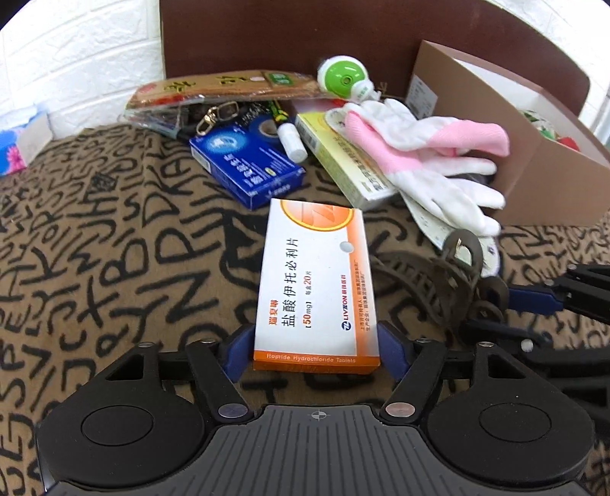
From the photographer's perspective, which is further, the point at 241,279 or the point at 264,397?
the point at 241,279

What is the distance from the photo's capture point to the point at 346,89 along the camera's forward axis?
0.987ft

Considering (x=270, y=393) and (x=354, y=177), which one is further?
(x=354, y=177)

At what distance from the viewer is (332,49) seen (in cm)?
32.1

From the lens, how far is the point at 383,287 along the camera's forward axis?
0.195 meters

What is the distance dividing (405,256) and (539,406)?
6.21 inches

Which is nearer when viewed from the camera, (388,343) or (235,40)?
(388,343)

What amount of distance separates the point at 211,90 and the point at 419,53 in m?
0.299

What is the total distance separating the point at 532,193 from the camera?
22.3cm

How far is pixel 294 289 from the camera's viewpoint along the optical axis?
0.152 m

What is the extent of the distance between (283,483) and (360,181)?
221 mm

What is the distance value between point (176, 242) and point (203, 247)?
0.91 inches

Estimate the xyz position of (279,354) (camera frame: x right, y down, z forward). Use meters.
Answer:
(-0.018, 0.045, 0.129)

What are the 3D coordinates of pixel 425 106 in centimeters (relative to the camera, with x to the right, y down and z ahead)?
(15.4, -21.9, 34.1)

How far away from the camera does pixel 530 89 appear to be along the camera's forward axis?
0.356m

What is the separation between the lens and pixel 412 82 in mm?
357

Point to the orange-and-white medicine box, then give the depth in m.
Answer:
(316,290), 0.153 m

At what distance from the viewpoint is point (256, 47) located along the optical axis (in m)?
0.304
